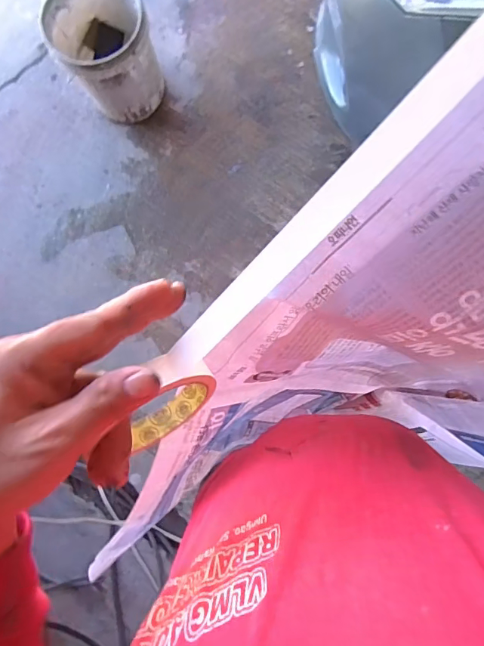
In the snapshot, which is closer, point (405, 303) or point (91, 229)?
point (405, 303)

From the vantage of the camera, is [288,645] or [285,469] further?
[285,469]

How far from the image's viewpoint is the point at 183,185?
155.5 centimetres

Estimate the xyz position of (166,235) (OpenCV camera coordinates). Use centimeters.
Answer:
(-25.6, -29.6, 154.1)

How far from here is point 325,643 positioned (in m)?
0.200

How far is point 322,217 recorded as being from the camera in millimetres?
224

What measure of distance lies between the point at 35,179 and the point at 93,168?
0.211 metres

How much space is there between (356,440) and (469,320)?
0.509 feet

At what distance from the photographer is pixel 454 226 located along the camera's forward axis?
0.245 meters

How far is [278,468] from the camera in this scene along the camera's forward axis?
35.9 cm

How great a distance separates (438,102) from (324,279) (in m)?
0.114

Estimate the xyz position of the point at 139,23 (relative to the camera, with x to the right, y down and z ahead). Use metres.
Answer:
(-0.291, -0.850, 1.312)

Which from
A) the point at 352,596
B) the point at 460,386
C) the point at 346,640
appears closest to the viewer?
the point at 346,640

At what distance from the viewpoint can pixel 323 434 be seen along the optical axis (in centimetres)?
39.3

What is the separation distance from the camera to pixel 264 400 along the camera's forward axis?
0.460 meters

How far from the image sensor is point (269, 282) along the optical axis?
9.37 inches

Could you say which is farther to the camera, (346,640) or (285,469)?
(285,469)

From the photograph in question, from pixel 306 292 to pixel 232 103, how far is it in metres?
1.496

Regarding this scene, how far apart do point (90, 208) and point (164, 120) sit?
0.400 m

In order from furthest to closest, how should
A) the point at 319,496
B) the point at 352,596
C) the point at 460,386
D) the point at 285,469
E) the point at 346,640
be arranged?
the point at 460,386 → the point at 285,469 → the point at 319,496 → the point at 352,596 → the point at 346,640

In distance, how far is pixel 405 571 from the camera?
23.7 centimetres

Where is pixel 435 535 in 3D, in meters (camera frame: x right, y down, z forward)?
(0.118, 0.130, 0.264)

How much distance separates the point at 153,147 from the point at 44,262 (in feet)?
1.781
